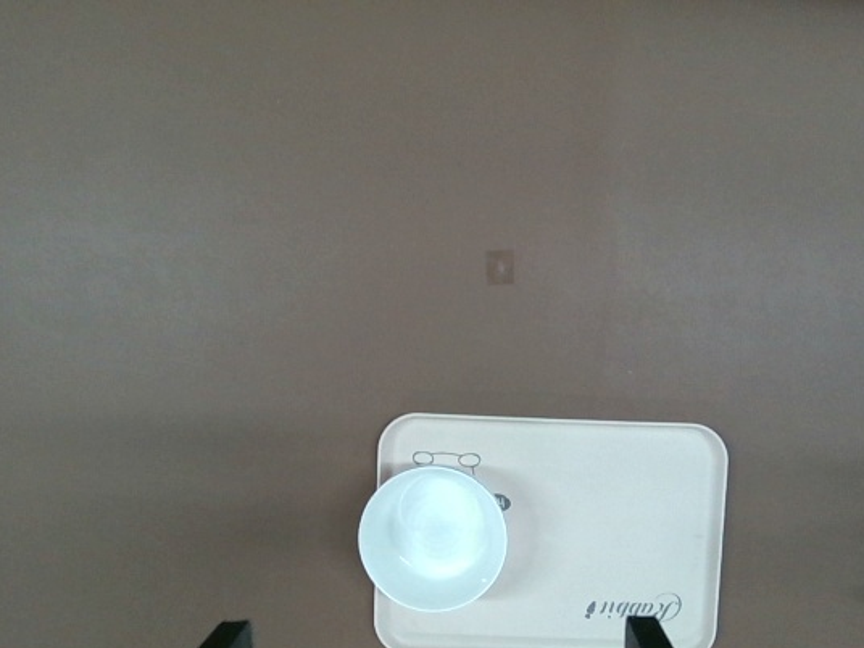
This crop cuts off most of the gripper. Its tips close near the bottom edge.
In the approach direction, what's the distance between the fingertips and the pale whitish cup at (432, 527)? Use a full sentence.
For the fingertips to be even with the pale whitish cup at (432, 527), the arm must advance 36.9 cm.
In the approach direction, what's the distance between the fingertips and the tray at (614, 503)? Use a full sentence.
For the fingertips to be even with the tray at (614, 503), the arm must advance 38.6 cm.
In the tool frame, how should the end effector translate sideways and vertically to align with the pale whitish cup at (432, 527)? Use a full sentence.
The alignment correction needed for the pale whitish cup at (432, 527) in the tool frame is 3.3 cm to the left and 8.6 cm down.
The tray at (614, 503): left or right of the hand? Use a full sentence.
Relative to my fingers, the tray at (614, 503) is on my right.
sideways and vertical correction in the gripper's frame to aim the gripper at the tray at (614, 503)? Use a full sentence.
The sideways and vertical offset from the gripper's axis to the tray at (614, 503) is 12.7 cm to the right and 6.9 cm down.
